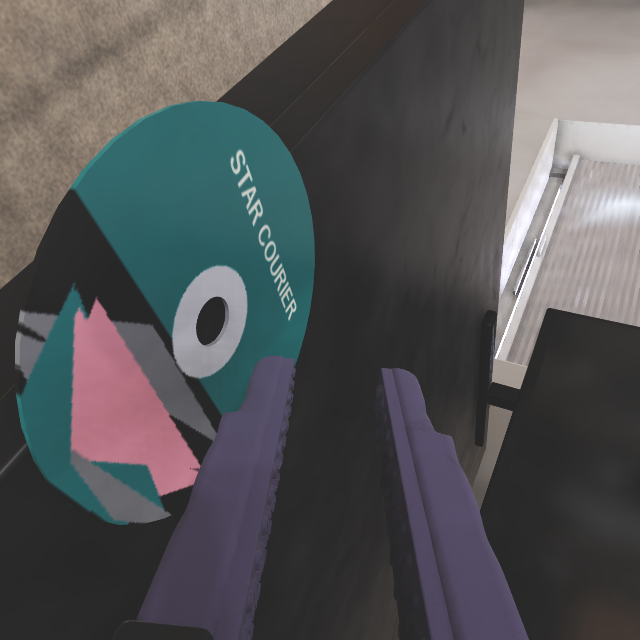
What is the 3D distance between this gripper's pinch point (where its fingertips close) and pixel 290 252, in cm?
5.2

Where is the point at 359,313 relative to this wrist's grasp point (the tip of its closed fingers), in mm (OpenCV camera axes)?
(15, -24, 97)

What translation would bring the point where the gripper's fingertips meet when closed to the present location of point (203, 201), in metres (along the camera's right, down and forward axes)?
(-0.035, -0.052, -0.023)

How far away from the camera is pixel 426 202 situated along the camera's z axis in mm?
314

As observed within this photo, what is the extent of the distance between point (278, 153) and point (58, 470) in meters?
0.107

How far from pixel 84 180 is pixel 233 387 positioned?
8.6 centimetres

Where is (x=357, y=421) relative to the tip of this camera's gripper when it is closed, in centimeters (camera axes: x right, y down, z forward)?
(1.6, 3.5, 13.1)

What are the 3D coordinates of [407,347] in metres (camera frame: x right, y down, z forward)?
(0.056, 0.018, 0.350)

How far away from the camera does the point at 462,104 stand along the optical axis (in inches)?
13.04

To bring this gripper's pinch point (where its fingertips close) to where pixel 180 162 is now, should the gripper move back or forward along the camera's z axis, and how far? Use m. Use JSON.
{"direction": "back", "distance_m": 0.034}

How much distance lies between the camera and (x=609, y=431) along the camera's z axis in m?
0.590

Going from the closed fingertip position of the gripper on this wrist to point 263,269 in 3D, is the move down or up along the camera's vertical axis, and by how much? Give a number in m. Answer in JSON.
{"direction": "up", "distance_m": 0.037}

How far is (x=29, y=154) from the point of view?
88.5 cm

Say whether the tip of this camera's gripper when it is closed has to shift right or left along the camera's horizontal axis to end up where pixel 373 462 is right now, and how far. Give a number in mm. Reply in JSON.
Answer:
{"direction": "right", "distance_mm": 29}

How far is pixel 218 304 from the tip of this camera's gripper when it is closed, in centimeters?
4.3

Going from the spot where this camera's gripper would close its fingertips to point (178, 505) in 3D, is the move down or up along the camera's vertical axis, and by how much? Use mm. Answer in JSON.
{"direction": "down", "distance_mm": 36}

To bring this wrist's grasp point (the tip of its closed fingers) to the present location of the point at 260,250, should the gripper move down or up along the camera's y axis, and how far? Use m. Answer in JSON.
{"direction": "up", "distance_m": 0.043}

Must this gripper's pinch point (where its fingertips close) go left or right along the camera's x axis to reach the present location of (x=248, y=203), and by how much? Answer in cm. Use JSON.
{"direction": "left", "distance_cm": 2.6}

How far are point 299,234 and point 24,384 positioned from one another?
10.7cm

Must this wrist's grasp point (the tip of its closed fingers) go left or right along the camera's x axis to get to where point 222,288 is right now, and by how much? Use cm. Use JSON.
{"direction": "left", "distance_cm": 3.3}
